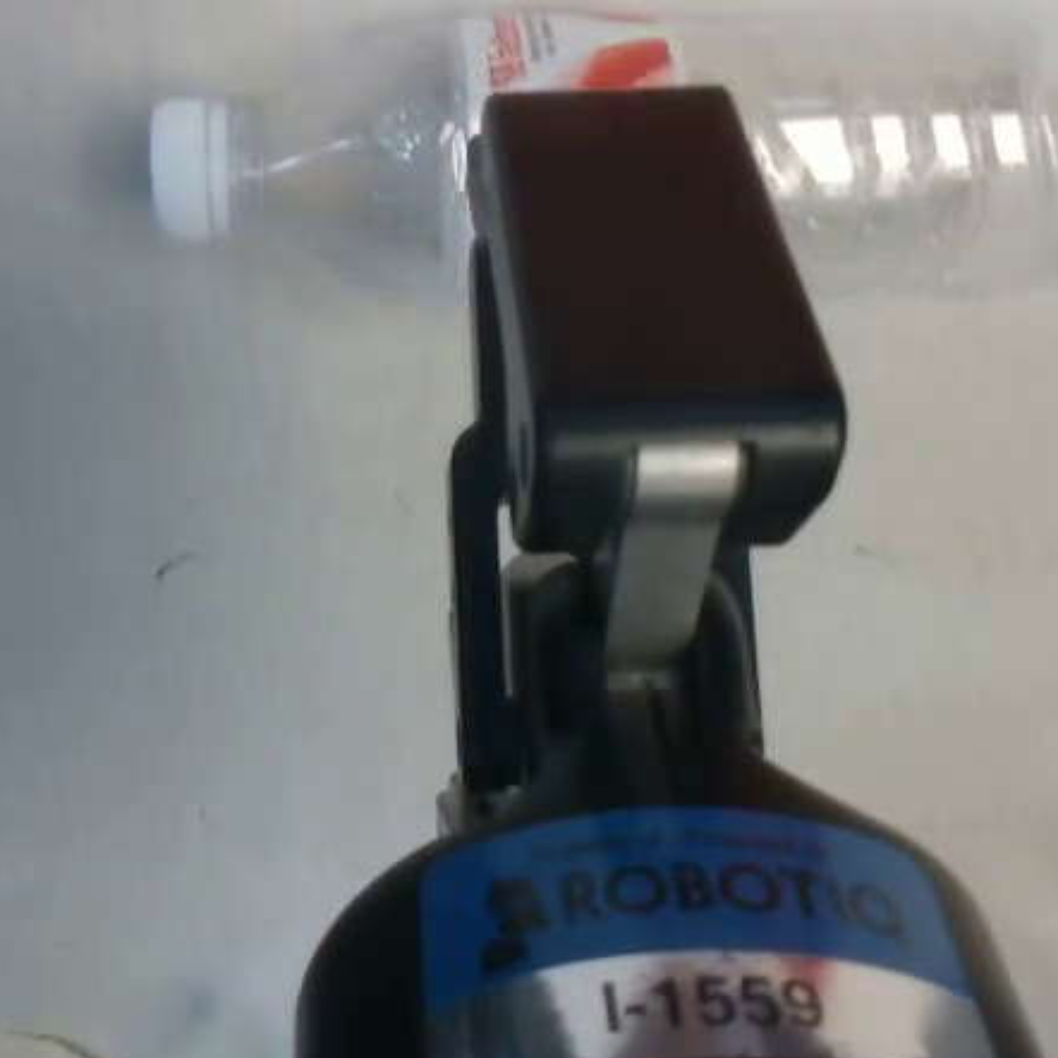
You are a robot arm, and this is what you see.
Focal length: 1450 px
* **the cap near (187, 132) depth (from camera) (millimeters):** 339
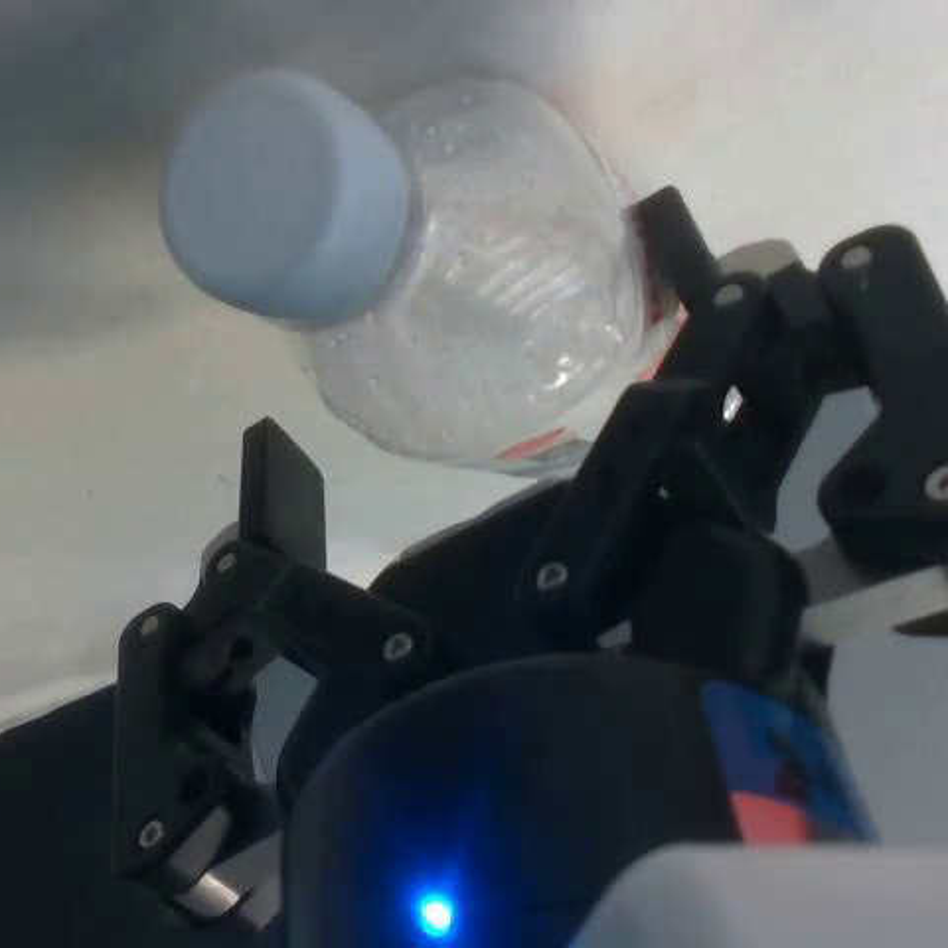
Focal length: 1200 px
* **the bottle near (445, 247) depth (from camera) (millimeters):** 180
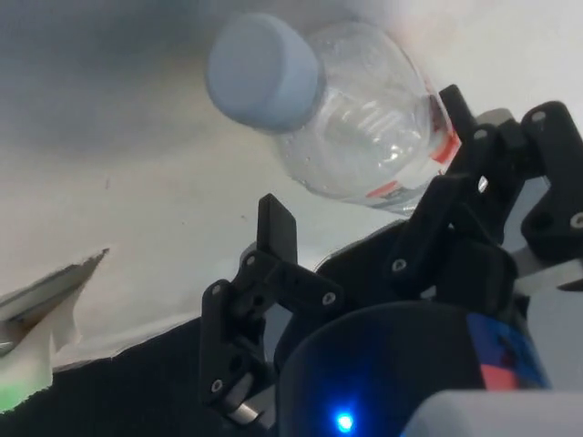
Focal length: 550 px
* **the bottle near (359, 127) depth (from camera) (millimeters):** 192
